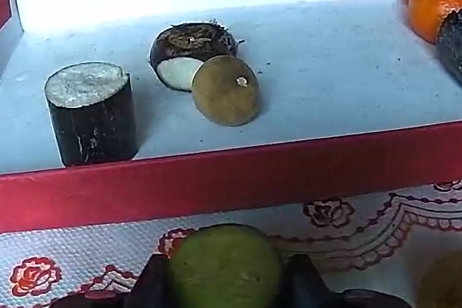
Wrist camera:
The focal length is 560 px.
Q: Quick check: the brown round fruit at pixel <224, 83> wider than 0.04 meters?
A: No
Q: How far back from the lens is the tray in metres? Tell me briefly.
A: 0.252 meters from the camera.
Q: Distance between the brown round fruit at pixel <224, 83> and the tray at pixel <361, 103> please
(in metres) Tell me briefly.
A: Around 0.066 meters.
